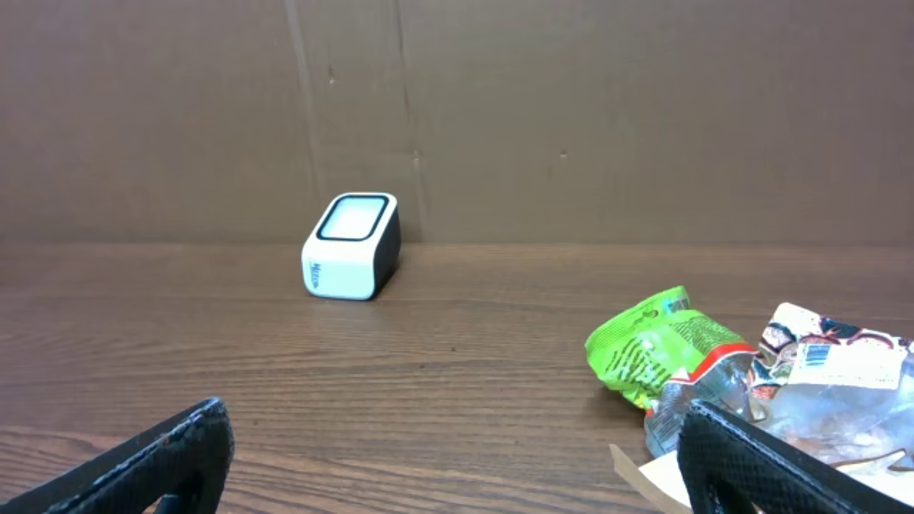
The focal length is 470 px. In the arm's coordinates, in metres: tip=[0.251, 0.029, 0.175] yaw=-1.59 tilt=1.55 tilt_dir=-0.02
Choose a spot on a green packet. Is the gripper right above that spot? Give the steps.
Green packet: pixel (664, 350)
Where the gripper would land: below the image
Gap right in the image: about 0.142 m
Gap up in the image: about 0.204 m
Image right, in the arm's axes = (cos(yaw), sin(yaw)) = (cos(-1.59), sin(-1.59)) = (-0.019, -1.000)
Image up, in the arm's axes = (-sin(yaw), cos(yaw)) = (1.000, -0.019)
Move = gap right * image right + gap up * image up = 0.142 * (-0.019, -1.000) + 0.204 * (1.000, -0.019) = (0.201, -0.146) m
Target = tip + move = (0.251, 0.029) + (0.201, -0.146) = (0.452, -0.117) m
Distance to move = sqrt(0.201^2 + (-0.146)^2) = 0.248 m
Lined up (within 0.02 m)? 0.248 >= 0.02, so no
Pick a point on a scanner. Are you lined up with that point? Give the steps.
Scanner: pixel (352, 246)
Where the gripper would land: below the image
Gap right in the image: about -0.125 m
Gap up in the image: about 0.395 m
Image right, in the arm's axes = (cos(yaw), sin(yaw)) = (cos(-1.59), sin(-1.59)) = (-0.019, -1.000)
Image up, in the arm's axes = (-sin(yaw), cos(yaw)) = (1.000, -0.019)
Move = gap right * image right + gap up * image up = -0.125 * (-0.019, -1.000) + 0.395 * (1.000, -0.019) = (0.397, 0.117) m
Target = tip + move = (0.251, 0.029) + (0.397, 0.117) = (0.648, 0.146) m
Distance to move = sqrt(0.397^2 + 0.117^2) = 0.414 m
Lined up (within 0.02 m)? 0.414 >= 0.02, so no
